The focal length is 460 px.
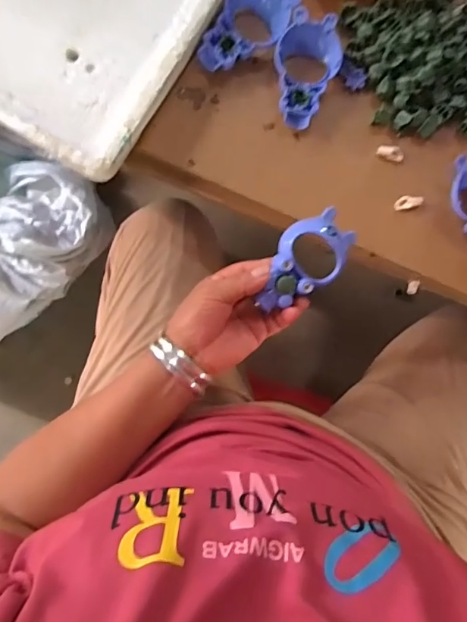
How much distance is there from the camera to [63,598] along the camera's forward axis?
0.22 m

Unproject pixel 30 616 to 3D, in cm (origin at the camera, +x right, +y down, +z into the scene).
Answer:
(-9.2, 13.9, 20.9)

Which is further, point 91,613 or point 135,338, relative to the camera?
point 135,338

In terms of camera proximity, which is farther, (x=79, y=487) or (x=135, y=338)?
(x=135, y=338)

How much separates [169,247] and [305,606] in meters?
0.37

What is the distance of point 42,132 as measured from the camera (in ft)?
1.34

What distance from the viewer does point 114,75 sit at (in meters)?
0.42

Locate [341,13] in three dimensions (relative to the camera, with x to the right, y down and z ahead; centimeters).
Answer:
(10.5, -29.0, 45.2)

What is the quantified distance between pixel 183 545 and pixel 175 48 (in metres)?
0.40

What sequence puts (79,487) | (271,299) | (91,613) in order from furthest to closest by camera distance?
(271,299)
(79,487)
(91,613)

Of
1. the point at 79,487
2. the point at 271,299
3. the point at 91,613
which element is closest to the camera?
the point at 91,613

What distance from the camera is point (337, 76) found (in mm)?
450

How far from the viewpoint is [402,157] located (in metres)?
0.46

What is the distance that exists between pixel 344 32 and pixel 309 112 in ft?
0.30

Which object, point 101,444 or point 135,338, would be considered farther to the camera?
point 135,338

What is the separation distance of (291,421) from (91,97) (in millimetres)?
343

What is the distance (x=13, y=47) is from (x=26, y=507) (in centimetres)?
39.3

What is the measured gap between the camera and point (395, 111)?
44.5 cm

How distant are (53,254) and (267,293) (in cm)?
36.7

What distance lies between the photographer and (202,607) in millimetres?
213

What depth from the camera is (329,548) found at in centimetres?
24.8

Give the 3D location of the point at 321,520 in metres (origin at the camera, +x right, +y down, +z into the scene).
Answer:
(0.050, 0.119, 0.264)

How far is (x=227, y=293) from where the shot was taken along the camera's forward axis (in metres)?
0.38
